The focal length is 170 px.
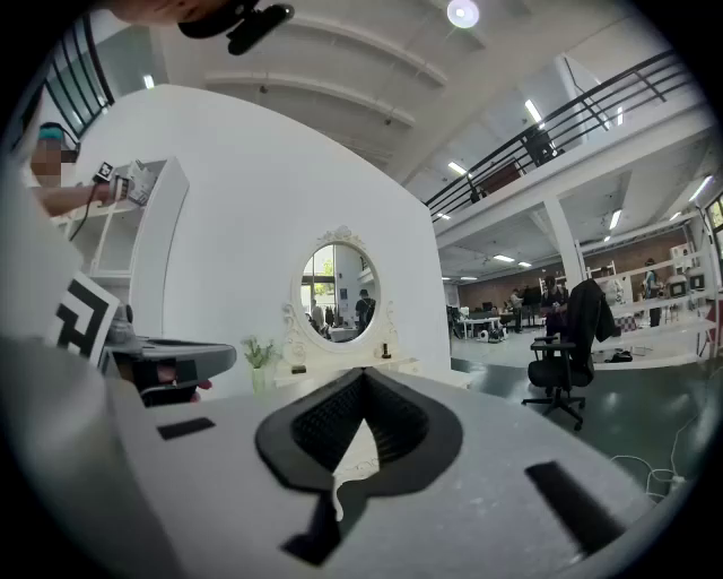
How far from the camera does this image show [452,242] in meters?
3.277

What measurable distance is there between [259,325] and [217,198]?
722 mm

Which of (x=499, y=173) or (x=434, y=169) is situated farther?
(x=434, y=169)

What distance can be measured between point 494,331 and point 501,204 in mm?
4575

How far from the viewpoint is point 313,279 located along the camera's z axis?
0.887 metres

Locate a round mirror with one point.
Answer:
(337, 288)

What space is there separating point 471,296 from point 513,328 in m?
2.080

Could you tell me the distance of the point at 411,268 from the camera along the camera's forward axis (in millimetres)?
1207

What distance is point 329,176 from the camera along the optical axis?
3.380 ft

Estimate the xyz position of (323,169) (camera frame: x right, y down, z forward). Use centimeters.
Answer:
(-29.2, -79.8, 102.1)

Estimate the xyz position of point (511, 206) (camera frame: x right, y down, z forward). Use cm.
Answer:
(233.8, -125.8, 208.4)

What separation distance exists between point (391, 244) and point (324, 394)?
1140 millimetres

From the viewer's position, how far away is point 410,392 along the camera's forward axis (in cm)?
7.5

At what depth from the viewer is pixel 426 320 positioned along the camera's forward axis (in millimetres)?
1190

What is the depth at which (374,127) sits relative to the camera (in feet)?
11.421

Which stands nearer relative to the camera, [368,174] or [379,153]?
[368,174]

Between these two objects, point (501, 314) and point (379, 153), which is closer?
point (379, 153)

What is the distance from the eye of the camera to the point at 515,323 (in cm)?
508.0
